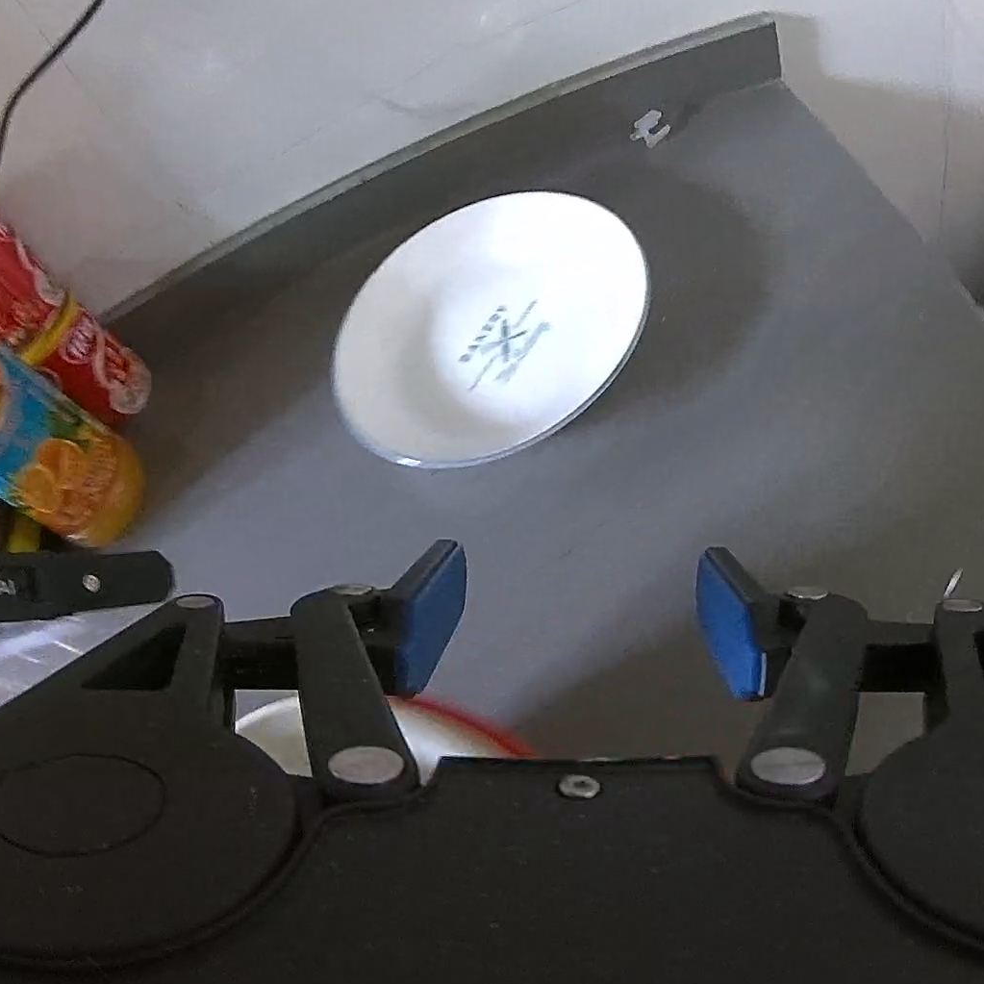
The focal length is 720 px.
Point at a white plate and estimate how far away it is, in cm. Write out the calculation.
Position in the image: (508, 314)
Edges: (339, 404), (642, 253)
Apparent size = √((642 − 339)² + (404 − 253)²) = 339 px
Physical size ≈ 17.6 cm
Distance = focal length × physical size / apparent size = 720 × 17.6 / 339 = 37.4 cm
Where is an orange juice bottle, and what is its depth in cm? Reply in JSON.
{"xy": [48, 457], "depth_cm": 34.7}
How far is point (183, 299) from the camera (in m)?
0.478
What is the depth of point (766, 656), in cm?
9.4
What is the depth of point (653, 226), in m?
0.416
